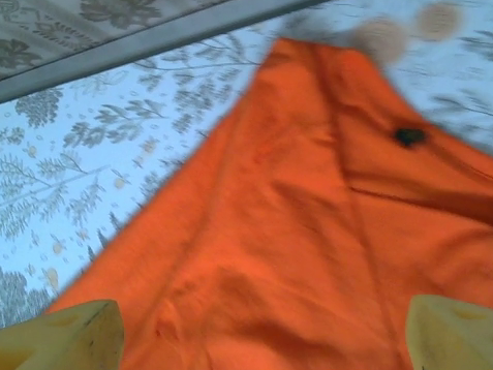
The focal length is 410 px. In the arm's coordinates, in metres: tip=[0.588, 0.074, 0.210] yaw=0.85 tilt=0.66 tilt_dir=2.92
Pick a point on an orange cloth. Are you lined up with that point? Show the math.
Orange cloth: pixel (264, 280)
Where the gripper would land if lowered vertically: (360, 248)
Error right in the picture ~ -0.068 m
Error up in the picture ~ -0.023 m
Picture right, in the arm's axes = (cos(yaw), sin(yaw)) = (cos(0.85), sin(0.85)) = (0.660, 0.751)
Picture up, in the arm's axes = (-sin(yaw), cos(yaw)) = (-0.751, 0.660)
Move = error right * picture right + error up * picture up = -0.068 * (0.660, 0.751) + (-0.023) * (-0.751, 0.660) = (-0.028, -0.066) m
Target = tip + move = (0.588, 0.074) + (-0.028, -0.066) = (0.560, 0.008) m
Length of the move = sqrt((-0.028)**2 + (-0.066)**2) = 0.072 m
Lined up (within 0.02 m)? 0.072 >= 0.02, so no
